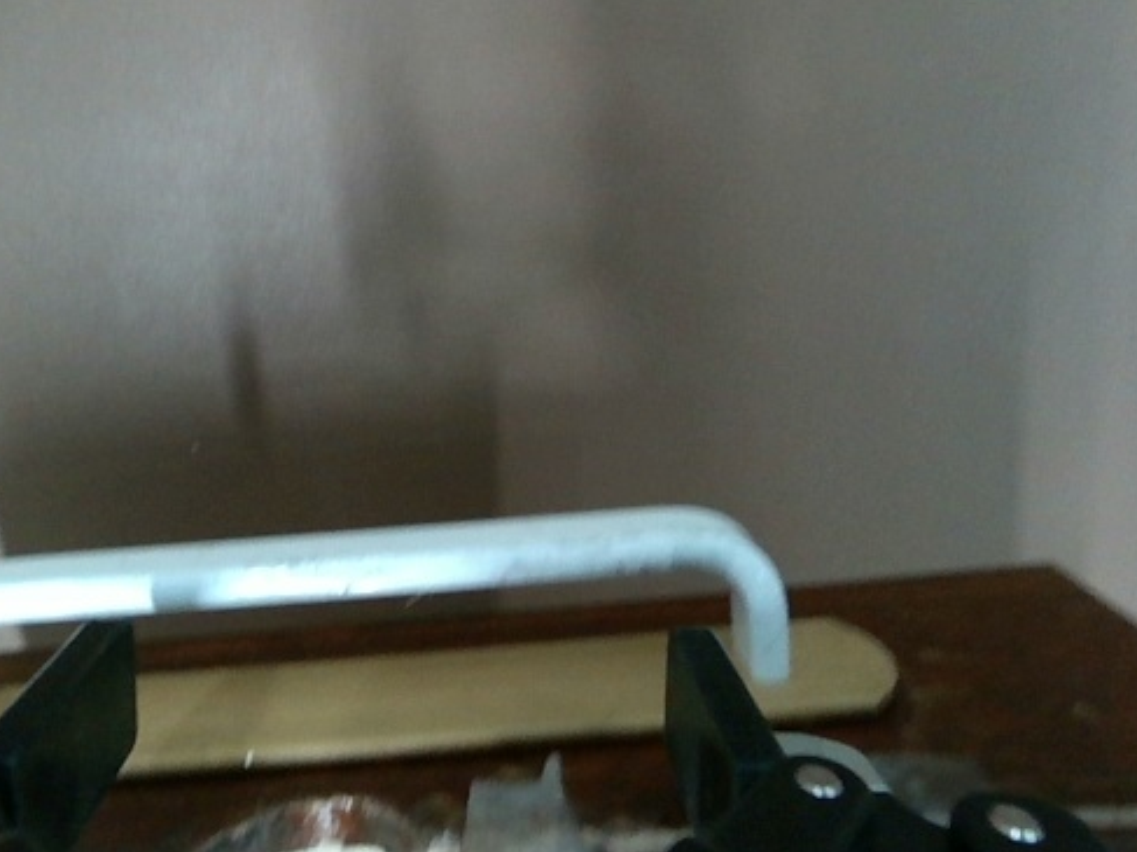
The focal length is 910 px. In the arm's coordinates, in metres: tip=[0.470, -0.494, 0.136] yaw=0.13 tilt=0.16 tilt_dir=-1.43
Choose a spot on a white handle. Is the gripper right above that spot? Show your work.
White handle: at (652, 540)
Spot straight below the gripper: (427, 387)
Offset right in the picture ≈ 0.046 m
Offset up in the picture ≈ 0.018 m, ignoring height (the point only appears below the landing spot because of the viewpoint)
Picture right, in the arm's axes = (cos(yaw), sin(yaw)) = (cos(0.13), sin(0.13)) = (0.992, 0.130)
Picture up, in the arm's axes = (-sin(yaw), cos(yaw)) = (-0.130, 0.992)
Move = offset right × picture right + offset up × picture up = 0.046 × (0.992, 0.130) + 0.018 × (-0.130, 0.992) = (0.043, 0.024) m
Target = tip + move = (0.470, -0.494) + (0.043, 0.024) = (0.513, -0.470) m
Distance to move = √(0.043² + 0.024²) = 0.049 m
Lined up (within 0.02 m)? 0.049 ≥ 0.02, so no
